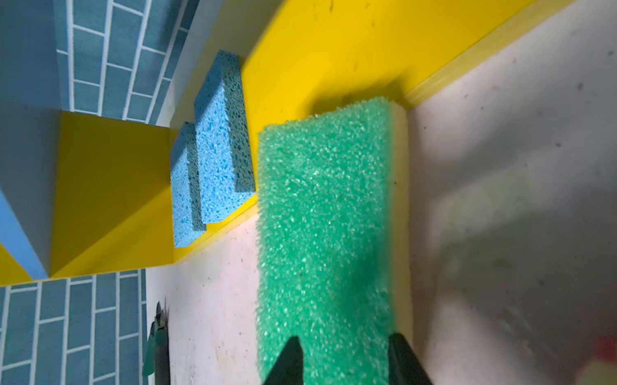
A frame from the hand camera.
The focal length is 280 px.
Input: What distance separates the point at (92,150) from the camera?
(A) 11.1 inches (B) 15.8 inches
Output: B
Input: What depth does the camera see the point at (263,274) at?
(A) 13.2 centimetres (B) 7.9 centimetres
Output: A
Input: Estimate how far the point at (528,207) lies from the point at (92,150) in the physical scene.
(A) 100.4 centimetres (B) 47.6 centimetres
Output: B
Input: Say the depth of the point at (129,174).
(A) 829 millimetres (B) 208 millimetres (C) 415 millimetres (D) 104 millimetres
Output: C
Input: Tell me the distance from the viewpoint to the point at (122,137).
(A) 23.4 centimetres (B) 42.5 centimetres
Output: B
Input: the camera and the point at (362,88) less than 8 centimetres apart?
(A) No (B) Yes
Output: A
